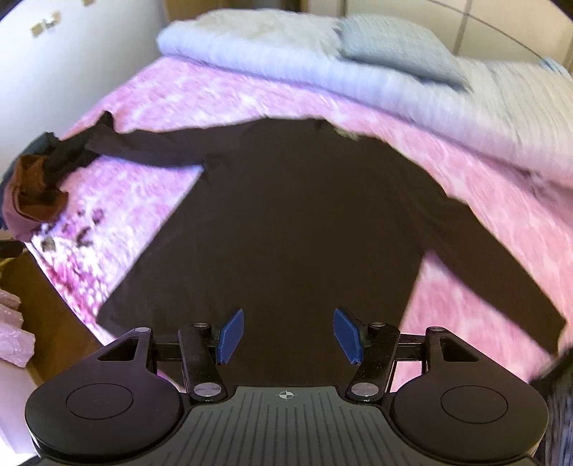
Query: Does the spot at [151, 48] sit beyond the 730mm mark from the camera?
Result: yes
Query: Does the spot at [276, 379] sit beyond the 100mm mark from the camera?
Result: yes
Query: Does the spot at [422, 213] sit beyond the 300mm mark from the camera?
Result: yes
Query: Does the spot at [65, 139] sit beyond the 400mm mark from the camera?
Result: yes
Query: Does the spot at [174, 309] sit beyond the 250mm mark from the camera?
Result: yes
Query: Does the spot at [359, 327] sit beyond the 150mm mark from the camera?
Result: no
